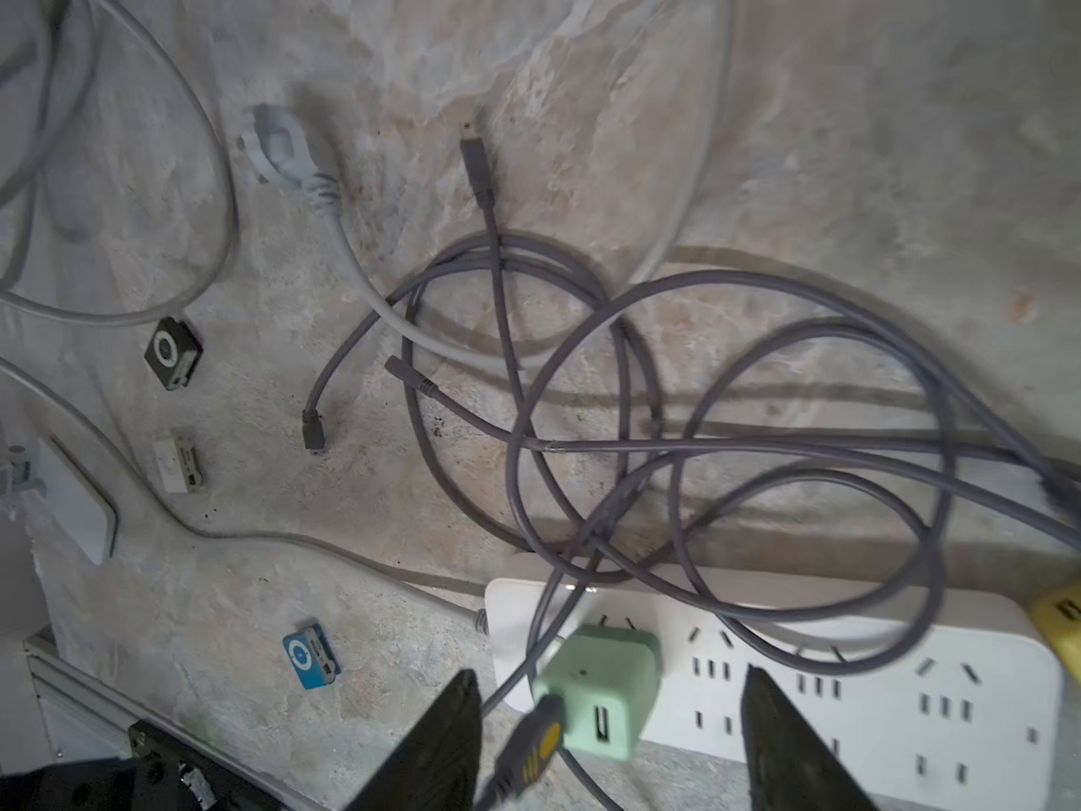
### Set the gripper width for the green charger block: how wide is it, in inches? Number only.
2.0

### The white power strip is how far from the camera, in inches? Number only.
6.7

